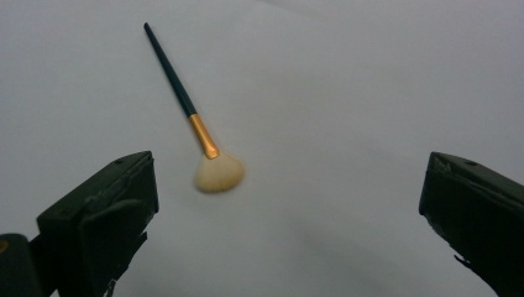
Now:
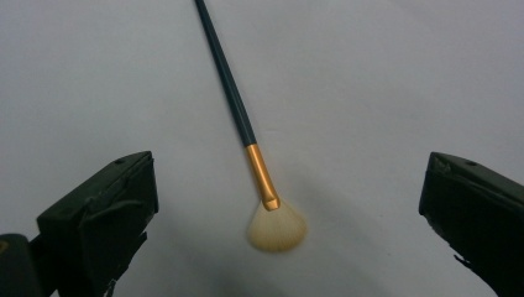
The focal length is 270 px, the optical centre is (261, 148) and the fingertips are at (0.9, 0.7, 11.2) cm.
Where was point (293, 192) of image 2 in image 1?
[232, 147]
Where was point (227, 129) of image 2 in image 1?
[174, 109]
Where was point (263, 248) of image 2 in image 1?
[208, 190]
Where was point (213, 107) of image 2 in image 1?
[162, 97]
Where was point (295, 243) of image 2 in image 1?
[235, 182]
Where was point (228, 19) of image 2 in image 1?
[172, 41]
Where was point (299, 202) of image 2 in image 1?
[239, 153]
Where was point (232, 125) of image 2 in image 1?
[178, 106]
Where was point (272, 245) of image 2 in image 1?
[215, 185]
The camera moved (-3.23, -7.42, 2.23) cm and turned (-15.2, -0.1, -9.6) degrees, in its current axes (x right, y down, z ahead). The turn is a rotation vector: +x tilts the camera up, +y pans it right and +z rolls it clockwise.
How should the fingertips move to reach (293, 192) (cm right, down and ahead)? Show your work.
Match in image 1: (232, 147)
Lens distortion: small
Corrected for the turn = (232, 147) rotated by (15.2, 0.1, 9.6) degrees = (238, 69)
Shift in y = 69 - 192 = -123 px
Pixels from centre = 69 - 148 = -79 px
Depth = (focal length · move down - pixels from centre · move ahead) / shift = (270 · (-7.42) - (-79) · 2.23) / (-123) = (-2003.4 - (-176.17)) / (-123) = -1827.23 / (-123) = 14.9 cm
Right of the camera = (x - centre x) · depth / focal length = (293 - 261) · 14.9 / 270 = 1.8 cm
Down from the camera = (y - centre y) · depth / focal length = (192 - 148) · 14.9 / 270 = 2.4 cm
Offset = (right, down, depth) - fingertips = (1.8, 2.4, 14.9) - (0.9, 0.7, 11.2) = (0.9, 1.7, 3.7) cm
Between the fingers? no
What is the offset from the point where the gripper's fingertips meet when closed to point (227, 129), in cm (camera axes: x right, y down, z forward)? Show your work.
Match in image 1: (174, 109)
Lens distortion: small
Corrected for the turn = (174, 109) rotated by (15.2, 0.1, 9.6) degrees = (182, 16)
Shift in y = 16 - 129 = -113 px
Pixels from centre = 16 - 148 = -132 px
Depth = (focal length · move down - pixels from centre · move ahead) / shift = (270 · (-7.42) - (-132) · 2.23) / (-113) = (-2003.4 - (-294.36)) / (-113) = -1709.04 / (-113) = 15.1 cm
Right of the camera = (x - centre x) · depth / focal length = (227 - 261) · 15.1 / 270 = -1.9 cm
Down from the camera = (y - centre y) · depth / focal length = (129 - 148) · 15.1 / 270 = -1.1 cm
Offset = (right, down, depth) - fingertips = (-1.9, -1.1, 15.1) - (0.9, 0.7, 11.2) = (-2.8, -1.8, 3.9) cm
Between the fingers? no
